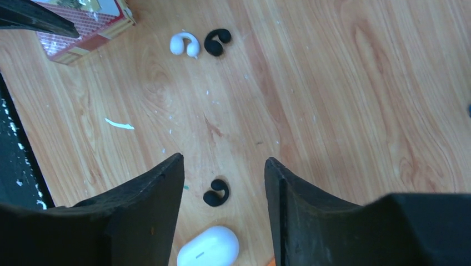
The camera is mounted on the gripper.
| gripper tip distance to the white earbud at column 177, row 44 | 12.9 centimetres |
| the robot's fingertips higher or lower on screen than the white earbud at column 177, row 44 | lower |
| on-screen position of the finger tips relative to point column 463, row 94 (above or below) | below |
